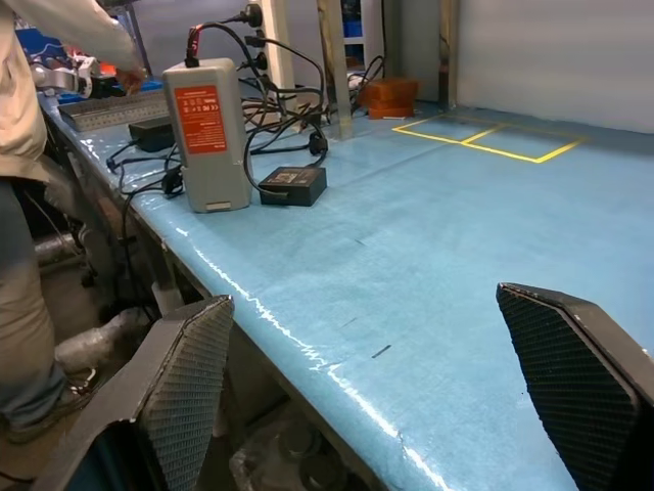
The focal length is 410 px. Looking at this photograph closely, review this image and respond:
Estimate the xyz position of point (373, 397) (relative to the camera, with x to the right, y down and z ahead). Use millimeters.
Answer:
(31, 107, 293)

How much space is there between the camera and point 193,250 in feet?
1.652

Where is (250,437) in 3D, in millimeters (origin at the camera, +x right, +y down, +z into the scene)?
(-200, 471, 1014)

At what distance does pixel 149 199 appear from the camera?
2.171 ft

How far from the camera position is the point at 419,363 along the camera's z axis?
1.039ft

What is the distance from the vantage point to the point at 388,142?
0.810 m

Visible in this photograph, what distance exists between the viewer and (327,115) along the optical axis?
2.870ft

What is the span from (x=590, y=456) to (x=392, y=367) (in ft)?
0.816

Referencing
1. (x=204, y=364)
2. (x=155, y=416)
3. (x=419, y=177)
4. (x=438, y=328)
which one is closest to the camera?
(x=155, y=416)

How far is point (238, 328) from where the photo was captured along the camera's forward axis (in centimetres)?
39.8

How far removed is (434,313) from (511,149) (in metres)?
0.482

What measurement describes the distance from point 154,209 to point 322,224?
27.9cm

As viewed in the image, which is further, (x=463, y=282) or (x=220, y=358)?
(x=463, y=282)

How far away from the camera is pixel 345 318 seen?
36.8 cm

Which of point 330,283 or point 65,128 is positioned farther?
point 65,128

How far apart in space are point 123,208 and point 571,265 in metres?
0.664

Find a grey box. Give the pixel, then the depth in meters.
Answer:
(206, 134), 0.537 meters

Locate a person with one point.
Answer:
(20,205)

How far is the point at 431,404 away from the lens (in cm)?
28.5
